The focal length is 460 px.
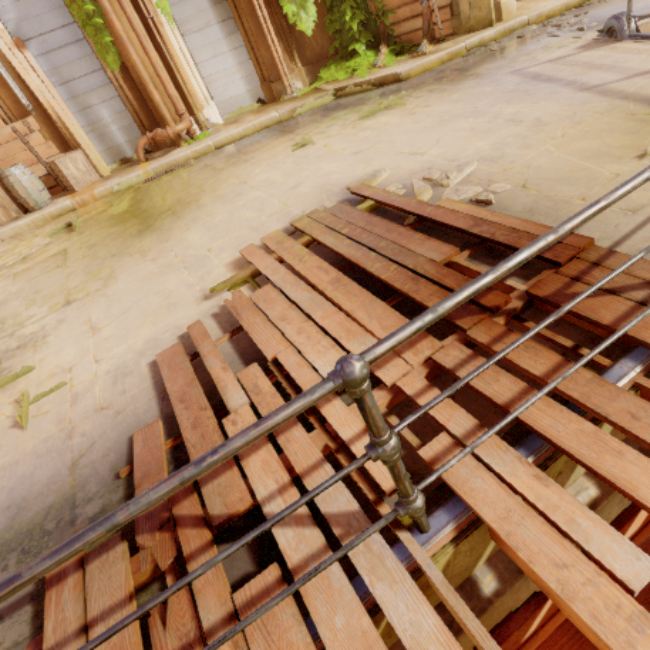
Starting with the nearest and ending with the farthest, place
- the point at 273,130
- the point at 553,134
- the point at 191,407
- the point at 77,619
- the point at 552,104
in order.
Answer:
the point at 77,619 → the point at 191,407 → the point at 553,134 → the point at 552,104 → the point at 273,130

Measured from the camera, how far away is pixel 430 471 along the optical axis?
2.08 meters

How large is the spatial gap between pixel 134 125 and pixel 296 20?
14.5 feet

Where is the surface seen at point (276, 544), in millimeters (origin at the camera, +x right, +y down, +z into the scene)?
(-213, 1011, 2098)

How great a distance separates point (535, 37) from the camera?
8.27 metres

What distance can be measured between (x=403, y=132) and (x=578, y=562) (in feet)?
20.0

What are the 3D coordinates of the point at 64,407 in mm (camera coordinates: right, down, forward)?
(-2001, 653, 3785)

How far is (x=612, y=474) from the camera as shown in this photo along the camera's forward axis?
1.62 m

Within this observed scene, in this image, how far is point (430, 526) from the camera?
5.94 feet

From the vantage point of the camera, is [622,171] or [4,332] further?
[4,332]

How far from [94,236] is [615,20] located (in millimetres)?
8449

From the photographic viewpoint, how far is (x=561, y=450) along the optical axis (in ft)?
5.92

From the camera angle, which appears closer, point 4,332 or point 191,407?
point 191,407

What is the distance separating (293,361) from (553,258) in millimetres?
1796

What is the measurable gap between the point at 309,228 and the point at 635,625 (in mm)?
3959

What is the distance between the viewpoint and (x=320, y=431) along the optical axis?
2.43 metres

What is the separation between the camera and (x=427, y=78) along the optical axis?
8.56 meters

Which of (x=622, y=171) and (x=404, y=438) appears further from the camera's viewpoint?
(x=622, y=171)

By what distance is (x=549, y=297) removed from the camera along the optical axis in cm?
251

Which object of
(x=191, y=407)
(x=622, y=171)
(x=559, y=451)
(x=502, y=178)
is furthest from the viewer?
(x=502, y=178)

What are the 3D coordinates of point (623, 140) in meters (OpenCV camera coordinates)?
(2.74, -1.69, 3.94)

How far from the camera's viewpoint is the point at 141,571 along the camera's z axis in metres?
2.18

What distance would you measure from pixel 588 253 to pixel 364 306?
1468 mm
